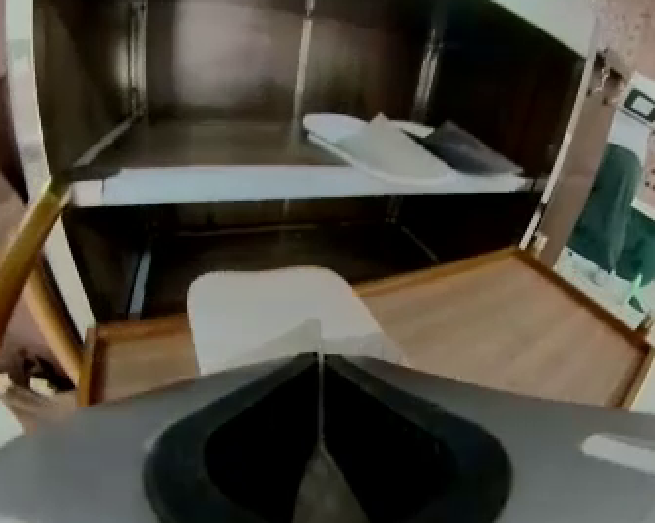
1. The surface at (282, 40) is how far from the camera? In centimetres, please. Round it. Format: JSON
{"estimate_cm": 52}
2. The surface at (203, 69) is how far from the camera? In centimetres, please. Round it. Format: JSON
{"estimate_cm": 51}
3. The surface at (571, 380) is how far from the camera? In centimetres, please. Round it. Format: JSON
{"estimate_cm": 29}
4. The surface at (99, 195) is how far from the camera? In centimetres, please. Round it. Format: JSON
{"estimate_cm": 24}
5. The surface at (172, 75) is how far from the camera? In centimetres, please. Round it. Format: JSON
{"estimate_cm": 49}
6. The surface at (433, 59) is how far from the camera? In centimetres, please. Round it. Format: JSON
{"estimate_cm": 65}
